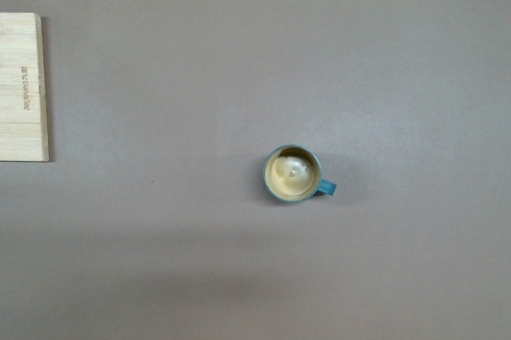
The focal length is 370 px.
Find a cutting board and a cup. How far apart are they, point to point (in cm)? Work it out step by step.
Cutting board: pixel (6, 66), depth ≈ 58.5 cm
Cup: pixel (292, 174), depth ≈ 59.6 cm
Offset across the image ≈ 49.6 cm
Depth offset = 59.6 - 58.5 = 1.1 cm
Total distance = √(offset across the image² + depth offset²) = √(49.6² + 1.1²) = 49.6 cm
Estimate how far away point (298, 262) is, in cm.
62.4
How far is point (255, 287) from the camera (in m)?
0.636
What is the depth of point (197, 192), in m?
0.620
